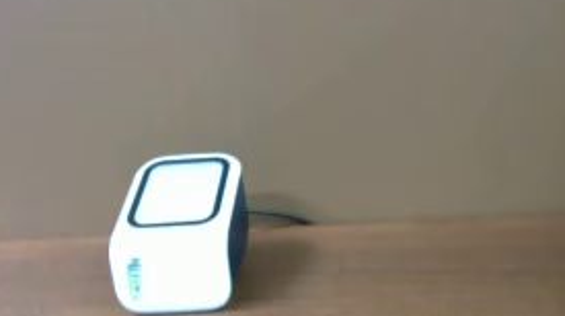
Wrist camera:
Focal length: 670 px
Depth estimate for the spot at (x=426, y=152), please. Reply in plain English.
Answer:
0.611 metres or so.
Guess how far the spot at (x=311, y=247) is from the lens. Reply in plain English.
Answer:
Around 0.600 metres.
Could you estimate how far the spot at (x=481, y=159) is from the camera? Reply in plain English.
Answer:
0.604 metres from the camera.
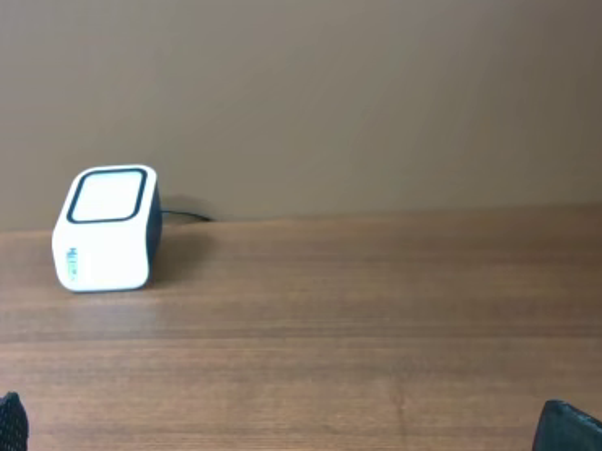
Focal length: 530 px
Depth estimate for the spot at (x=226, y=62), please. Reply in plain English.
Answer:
0.570 metres or so.
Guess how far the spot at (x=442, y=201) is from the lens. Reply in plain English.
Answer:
Around 0.646 metres.
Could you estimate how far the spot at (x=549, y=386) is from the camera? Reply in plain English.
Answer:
0.367 metres from the camera.
